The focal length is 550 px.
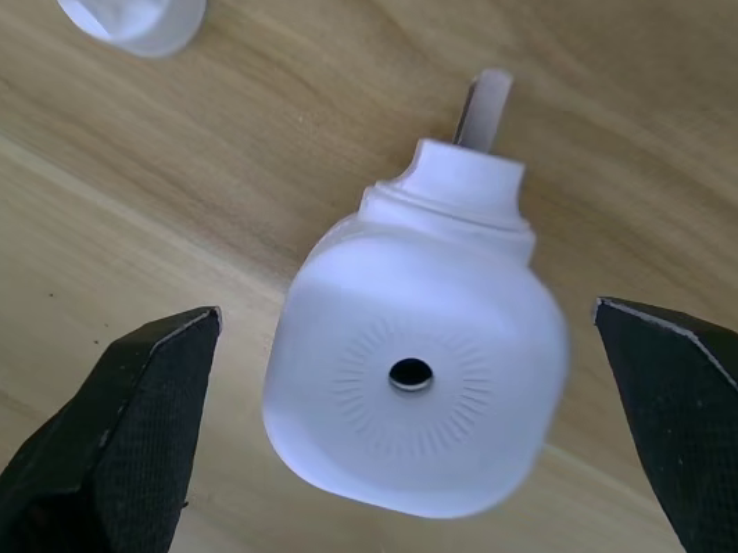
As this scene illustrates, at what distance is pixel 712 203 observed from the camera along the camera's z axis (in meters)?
0.131

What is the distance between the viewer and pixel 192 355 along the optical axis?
8.6 centimetres

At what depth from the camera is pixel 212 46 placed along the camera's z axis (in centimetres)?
12.4

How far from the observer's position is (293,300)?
0.097 m

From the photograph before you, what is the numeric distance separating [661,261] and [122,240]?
13.8cm

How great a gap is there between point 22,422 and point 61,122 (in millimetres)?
90

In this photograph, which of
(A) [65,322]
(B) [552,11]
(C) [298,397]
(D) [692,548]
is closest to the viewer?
(D) [692,548]

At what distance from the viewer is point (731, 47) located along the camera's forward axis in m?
0.120

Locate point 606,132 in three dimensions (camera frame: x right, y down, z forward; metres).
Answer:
(0.056, -0.034, 0.126)

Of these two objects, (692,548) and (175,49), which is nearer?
(692,548)

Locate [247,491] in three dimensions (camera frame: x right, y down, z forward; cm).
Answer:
(-3.7, 6.5, 16.4)

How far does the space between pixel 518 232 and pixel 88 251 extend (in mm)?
112

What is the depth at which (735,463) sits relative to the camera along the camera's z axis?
6.6 cm

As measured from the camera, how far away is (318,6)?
12.0 cm

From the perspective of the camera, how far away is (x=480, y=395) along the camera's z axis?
94mm

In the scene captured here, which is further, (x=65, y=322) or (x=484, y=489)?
(x=65, y=322)

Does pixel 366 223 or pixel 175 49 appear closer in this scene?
pixel 366 223

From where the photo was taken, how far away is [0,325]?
0.150 m

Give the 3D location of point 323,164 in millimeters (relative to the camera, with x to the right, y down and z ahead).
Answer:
(-11, -27, 131)

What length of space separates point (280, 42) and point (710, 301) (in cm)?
12.4

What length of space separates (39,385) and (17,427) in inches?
0.65

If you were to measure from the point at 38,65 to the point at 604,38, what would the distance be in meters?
0.135

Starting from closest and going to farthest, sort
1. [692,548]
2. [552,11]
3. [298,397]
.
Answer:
1. [692,548]
2. [298,397]
3. [552,11]
